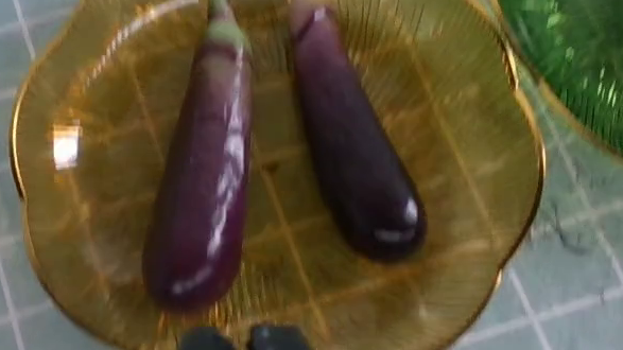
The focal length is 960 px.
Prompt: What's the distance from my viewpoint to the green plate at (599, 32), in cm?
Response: ~49.5 centimeters

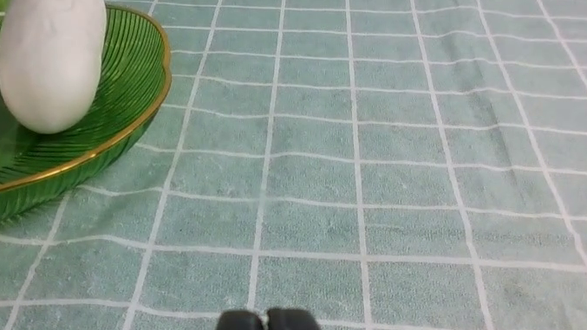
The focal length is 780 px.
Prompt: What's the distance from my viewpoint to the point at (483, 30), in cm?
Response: ~55.9 centimeters

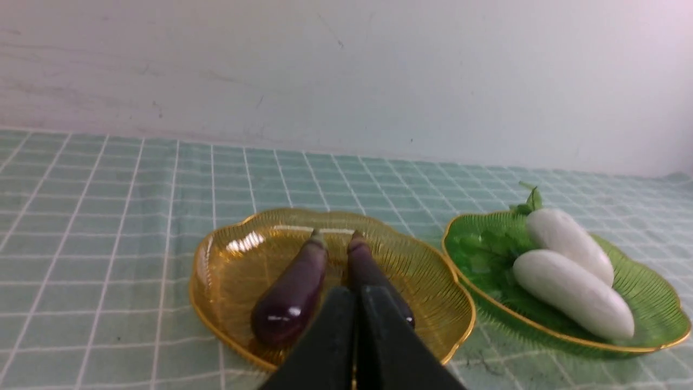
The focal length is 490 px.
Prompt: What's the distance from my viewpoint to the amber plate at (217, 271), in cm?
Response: ~44.3 centimeters

